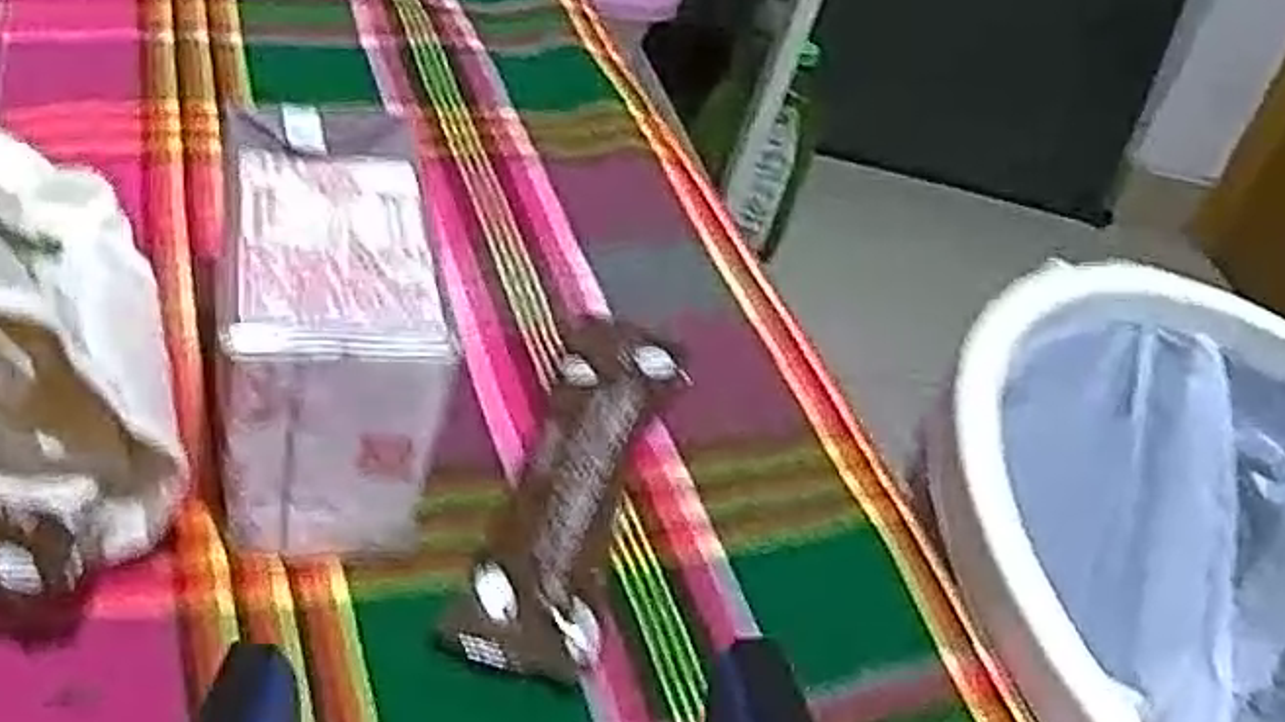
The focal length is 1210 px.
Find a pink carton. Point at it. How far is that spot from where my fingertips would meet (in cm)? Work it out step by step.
Where the fingertips would meet: pixel (492, 674), depth ≈ 13.1 cm
Pink carton: pixel (333, 310), depth ≈ 18.5 cm
Ahead = object depth − fingertip depth = 18.5 − 13.1 = 5.4 cm
Right of the fingertips ≈ -2.5 cm
Down from the fingertips ≈ -4.3 cm
Distance = √(ahead² + right² + down²) = √(5.4² + (-2.5)² + (-4.3)²) = 7.3 cm
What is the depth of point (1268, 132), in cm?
140.2
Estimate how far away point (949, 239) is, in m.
1.361
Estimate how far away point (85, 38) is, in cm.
32.5
